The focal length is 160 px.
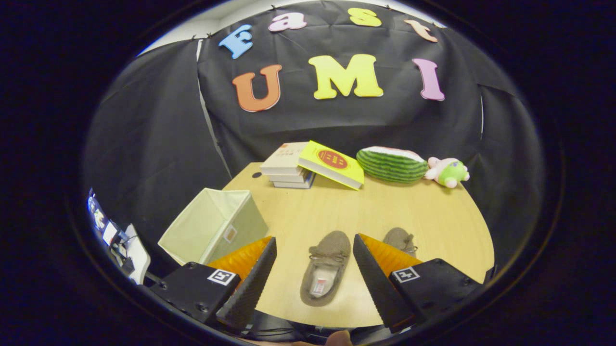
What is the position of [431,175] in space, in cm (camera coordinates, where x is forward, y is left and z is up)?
(50.2, -47.0, 1.8)

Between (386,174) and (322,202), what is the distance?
266mm

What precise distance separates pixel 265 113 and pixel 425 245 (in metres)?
0.972

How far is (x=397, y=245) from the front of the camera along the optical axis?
0.941 feet

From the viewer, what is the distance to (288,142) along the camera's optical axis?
88.2 cm

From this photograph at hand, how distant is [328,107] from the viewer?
71.8 cm

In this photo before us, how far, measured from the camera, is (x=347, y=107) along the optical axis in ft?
2.294

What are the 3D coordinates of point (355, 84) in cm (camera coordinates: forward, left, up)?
(61.5, -20.1, 52.6)

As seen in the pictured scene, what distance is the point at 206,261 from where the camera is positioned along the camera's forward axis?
193mm

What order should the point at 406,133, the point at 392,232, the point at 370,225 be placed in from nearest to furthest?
the point at 392,232, the point at 370,225, the point at 406,133

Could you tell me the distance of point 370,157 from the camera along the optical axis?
588 mm

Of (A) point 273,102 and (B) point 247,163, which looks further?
(B) point 247,163

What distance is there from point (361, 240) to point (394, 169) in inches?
19.03

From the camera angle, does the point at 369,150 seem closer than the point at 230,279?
No

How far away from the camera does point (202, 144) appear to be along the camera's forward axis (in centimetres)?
86.6

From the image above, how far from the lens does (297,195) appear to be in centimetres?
59.3

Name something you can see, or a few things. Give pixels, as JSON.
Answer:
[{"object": "brown shoe", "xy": [325, 266]}]

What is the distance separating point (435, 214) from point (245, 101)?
109.0 centimetres
